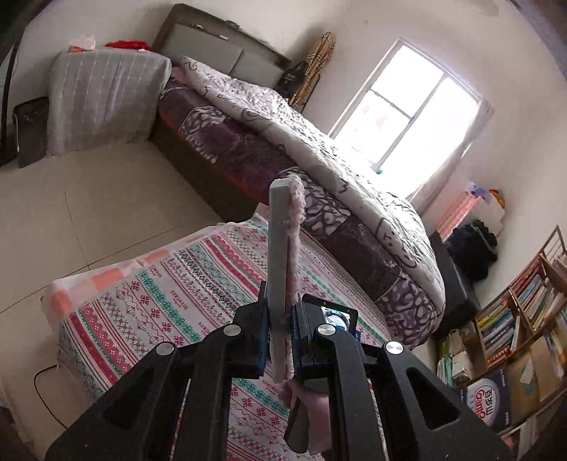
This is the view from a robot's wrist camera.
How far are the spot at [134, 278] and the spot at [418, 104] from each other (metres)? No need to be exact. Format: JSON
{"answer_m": 2.94}
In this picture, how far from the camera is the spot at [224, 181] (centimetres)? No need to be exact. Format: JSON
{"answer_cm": 84}
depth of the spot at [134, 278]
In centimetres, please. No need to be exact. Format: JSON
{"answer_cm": 30}
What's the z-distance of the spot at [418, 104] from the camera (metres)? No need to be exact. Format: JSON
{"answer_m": 1.86}
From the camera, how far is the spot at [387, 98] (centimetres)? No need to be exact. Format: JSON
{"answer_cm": 204}
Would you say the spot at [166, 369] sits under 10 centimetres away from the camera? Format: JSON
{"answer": true}
